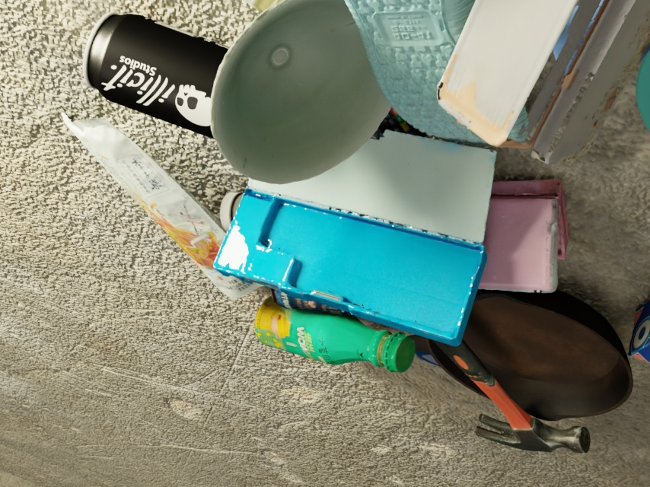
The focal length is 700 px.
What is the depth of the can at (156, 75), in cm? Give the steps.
Opposite edges: (86, 45), (212, 92)
True span ≈ 11.7 cm
Apparent span = √((212 - 86)² + (92 - 45)²) = 134 px
Distance from the camera = focal length × true span / apparent span = 700 × 11.7 / 134 = 61.1 cm
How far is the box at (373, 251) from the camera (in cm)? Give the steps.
Opposite edges: (246, 185), (485, 260)
True span ≈ 23.0 cm
Apparent span = √((485 - 246)² + (260 - 185)²) = 250 px
Distance from the camera = focal length × true span / apparent span = 700 × 23.0 / 250 = 64.4 cm
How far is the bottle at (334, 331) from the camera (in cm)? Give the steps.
Opposite edges: (255, 321), (414, 357)
True span ≈ 19.7 cm
Apparent span = √((414 - 255)² + (357 - 321)²) = 163 px
Distance from the camera = focal length × true span / apparent span = 700 × 19.7 / 163 = 84.6 cm
